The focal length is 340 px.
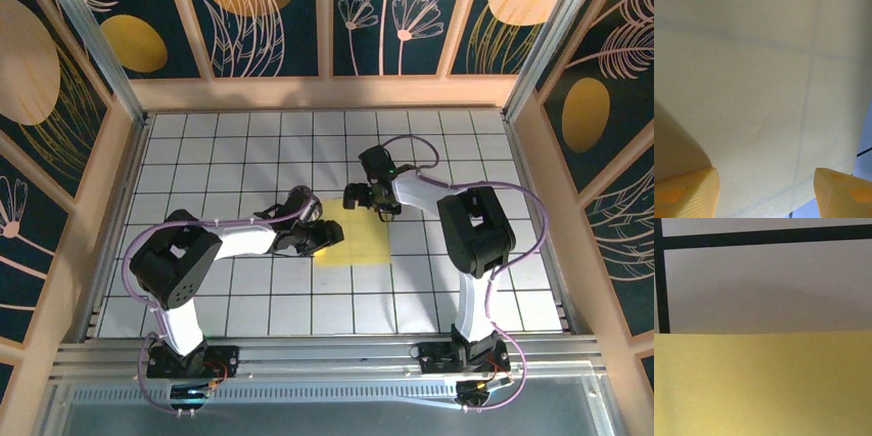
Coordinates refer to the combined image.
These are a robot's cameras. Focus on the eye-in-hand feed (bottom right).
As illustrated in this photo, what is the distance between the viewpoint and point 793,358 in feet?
0.336

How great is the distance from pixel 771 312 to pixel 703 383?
3.3 cm

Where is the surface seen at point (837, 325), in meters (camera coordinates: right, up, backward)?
(0.022, 0.000, -0.096)

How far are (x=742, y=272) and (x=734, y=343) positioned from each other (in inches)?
0.87

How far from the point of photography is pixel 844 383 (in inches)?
3.88

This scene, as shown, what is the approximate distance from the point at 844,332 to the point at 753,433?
0.145 feet

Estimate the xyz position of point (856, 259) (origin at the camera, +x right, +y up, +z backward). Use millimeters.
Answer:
(26, 19, -92)

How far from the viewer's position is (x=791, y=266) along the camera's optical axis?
0.321 feet

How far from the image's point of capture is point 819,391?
10.2 centimetres

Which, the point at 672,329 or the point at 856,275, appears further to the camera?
the point at 672,329

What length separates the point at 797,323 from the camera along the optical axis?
0.100m

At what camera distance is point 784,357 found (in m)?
0.103

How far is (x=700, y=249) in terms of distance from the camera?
0.348 ft

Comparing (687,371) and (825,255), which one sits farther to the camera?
(687,371)

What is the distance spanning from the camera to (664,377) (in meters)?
0.118
